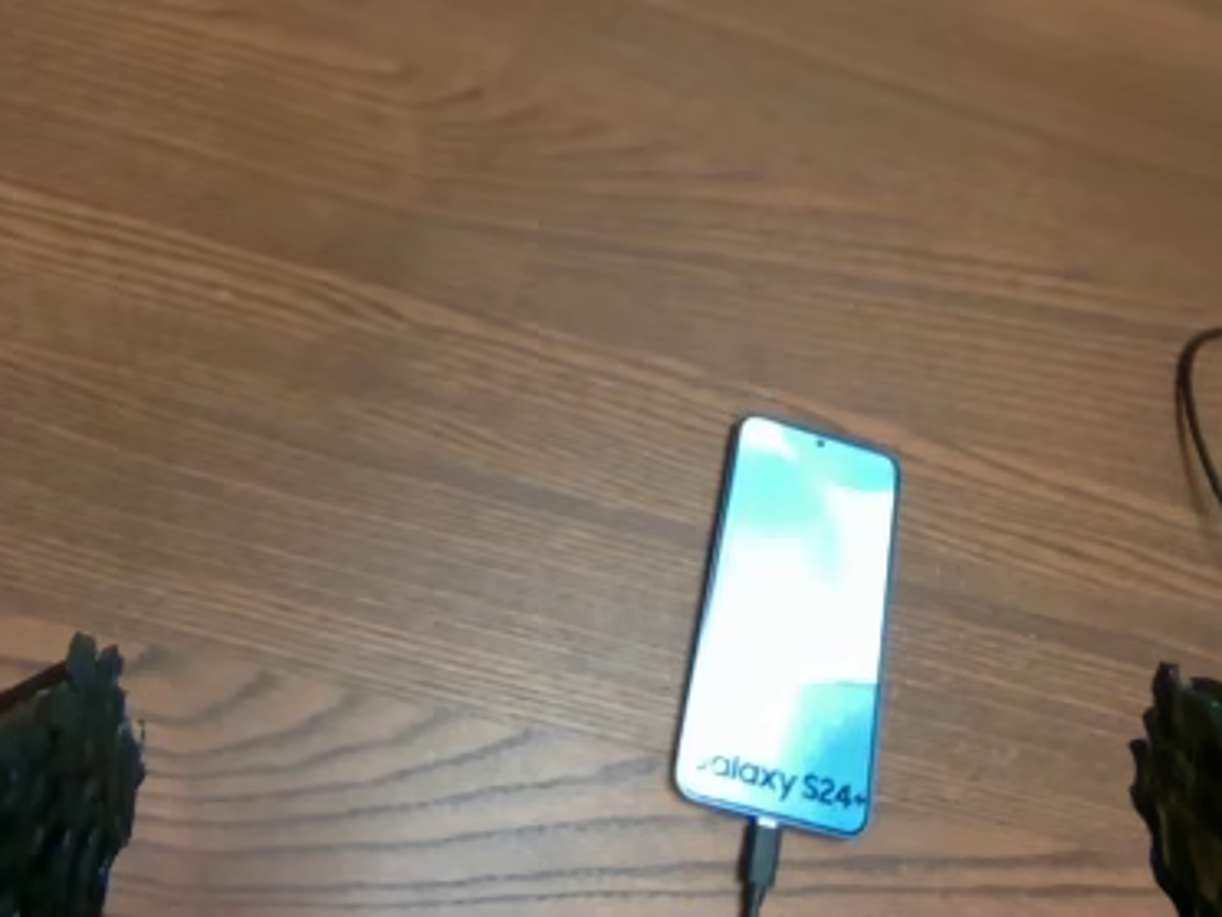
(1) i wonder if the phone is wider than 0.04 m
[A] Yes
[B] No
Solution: [A]
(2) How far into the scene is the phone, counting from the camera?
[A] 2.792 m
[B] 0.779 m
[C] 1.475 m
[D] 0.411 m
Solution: [D]
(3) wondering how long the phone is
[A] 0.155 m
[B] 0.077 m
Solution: [A]
